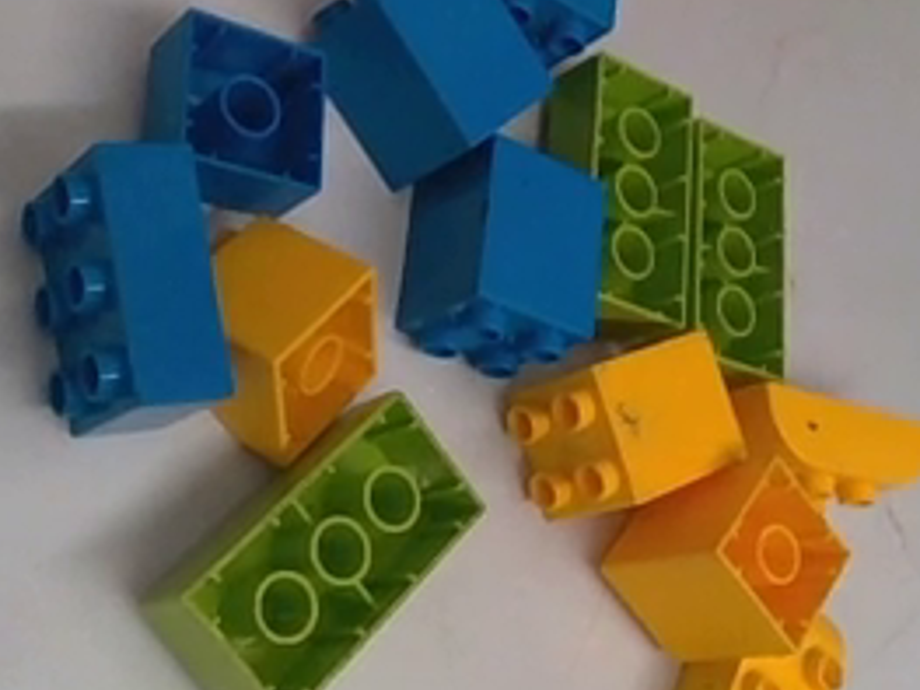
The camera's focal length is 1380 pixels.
The estimated width of the blue brick at pixel [127, 309] is 3.4 centimeters.
At its longest, the blue brick at pixel [127, 309] measures roughly 5.0 centimeters.
The camera depth at the lime green brick at pixel [739, 173] is 35.7 centimeters.
Along the camera's viewing axis, the blue brick at pixel [127, 309] is 23.7 centimeters out.
